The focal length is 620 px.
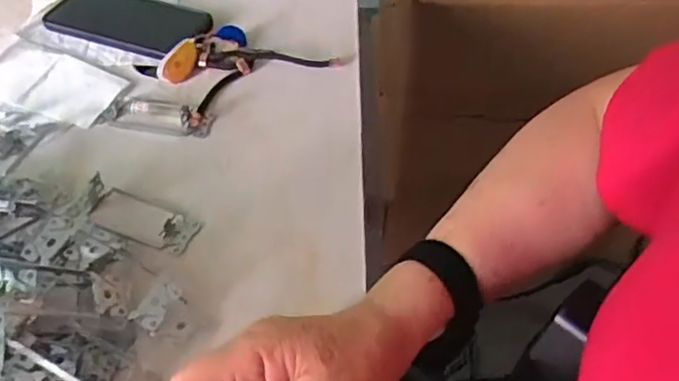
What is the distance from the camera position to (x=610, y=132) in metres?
0.386

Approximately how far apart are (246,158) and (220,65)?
0.120m

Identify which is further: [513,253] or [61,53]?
[61,53]

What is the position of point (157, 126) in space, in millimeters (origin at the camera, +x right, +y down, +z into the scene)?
(-157, -56, 539)

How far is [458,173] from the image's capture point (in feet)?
3.339

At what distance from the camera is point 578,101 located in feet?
1.389

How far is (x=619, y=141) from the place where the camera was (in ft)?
1.220

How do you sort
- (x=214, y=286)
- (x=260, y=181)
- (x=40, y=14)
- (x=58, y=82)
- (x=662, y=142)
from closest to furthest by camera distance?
1. (x=662, y=142)
2. (x=214, y=286)
3. (x=260, y=181)
4. (x=58, y=82)
5. (x=40, y=14)

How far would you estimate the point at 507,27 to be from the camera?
83.5 cm

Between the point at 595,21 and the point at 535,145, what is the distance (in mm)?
498

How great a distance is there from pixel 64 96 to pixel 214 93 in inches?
5.27

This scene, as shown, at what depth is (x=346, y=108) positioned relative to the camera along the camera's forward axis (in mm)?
542

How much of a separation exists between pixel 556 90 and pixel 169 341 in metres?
0.695

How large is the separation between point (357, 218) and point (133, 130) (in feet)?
0.703

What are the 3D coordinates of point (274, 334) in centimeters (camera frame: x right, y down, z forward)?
(-3.5, 7.7, 33.2)

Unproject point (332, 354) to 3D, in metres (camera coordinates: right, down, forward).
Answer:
(-0.004, 0.087, 0.331)

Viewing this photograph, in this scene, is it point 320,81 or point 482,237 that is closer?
point 482,237

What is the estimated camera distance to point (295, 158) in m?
0.513

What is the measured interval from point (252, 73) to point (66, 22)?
0.212m

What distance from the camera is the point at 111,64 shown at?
23.56 inches

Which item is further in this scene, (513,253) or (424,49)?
(424,49)

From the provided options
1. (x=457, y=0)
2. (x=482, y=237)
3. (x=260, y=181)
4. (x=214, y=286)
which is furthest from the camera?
(x=457, y=0)

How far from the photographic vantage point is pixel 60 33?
622 millimetres
